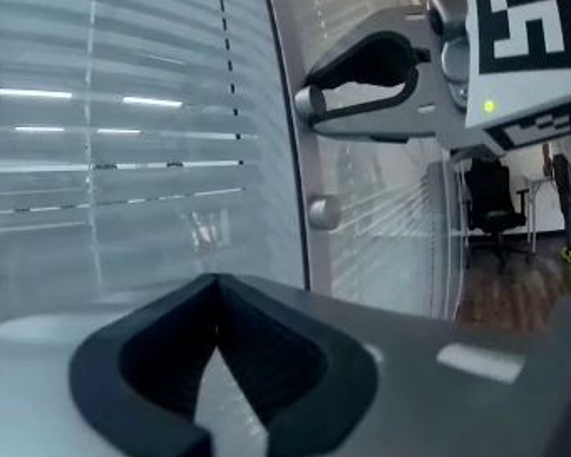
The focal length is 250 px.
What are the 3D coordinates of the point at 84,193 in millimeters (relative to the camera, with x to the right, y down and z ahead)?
(-83, -11, 85)

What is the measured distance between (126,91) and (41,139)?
53mm

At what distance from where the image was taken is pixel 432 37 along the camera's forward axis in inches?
5.17

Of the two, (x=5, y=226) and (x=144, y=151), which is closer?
(x=5, y=226)

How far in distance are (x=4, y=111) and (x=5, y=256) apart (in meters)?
0.064

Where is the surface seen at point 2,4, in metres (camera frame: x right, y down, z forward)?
(-0.118, -0.090, 0.035)

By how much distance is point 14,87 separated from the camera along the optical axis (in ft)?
0.180

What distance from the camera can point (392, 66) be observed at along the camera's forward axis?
6.95 inches

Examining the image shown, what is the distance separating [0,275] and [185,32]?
0.157 m

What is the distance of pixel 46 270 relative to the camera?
7.6cm

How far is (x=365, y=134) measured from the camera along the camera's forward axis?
0.173 meters

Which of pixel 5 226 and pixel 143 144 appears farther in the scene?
pixel 143 144

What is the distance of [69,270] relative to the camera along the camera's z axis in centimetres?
8.3

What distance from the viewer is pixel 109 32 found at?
7.8 cm

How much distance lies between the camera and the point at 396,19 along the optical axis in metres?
0.140

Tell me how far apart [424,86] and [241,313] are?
0.164m

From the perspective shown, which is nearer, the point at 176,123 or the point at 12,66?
the point at 12,66

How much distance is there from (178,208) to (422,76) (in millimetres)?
169

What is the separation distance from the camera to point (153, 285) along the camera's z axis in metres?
0.113

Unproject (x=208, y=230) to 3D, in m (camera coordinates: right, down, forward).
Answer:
(-0.041, 0.002, 0.136)

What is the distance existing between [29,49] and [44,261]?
94mm
